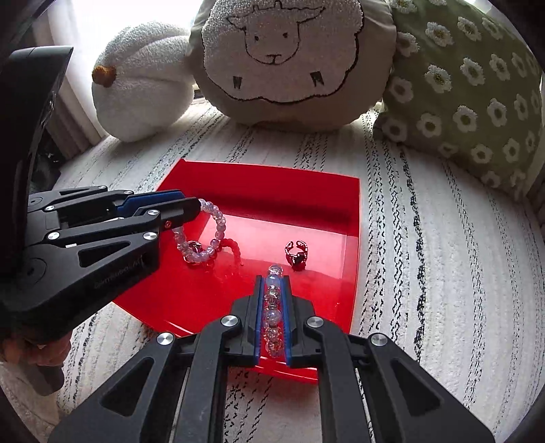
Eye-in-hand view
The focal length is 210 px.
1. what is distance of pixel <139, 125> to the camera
Approx. 34.9cm.
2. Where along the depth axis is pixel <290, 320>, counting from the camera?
Approx. 7.6cm.
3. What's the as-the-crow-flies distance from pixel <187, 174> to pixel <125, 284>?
Approx. 18.9cm.
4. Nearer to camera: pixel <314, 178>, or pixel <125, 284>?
Pixel <125, 284>.
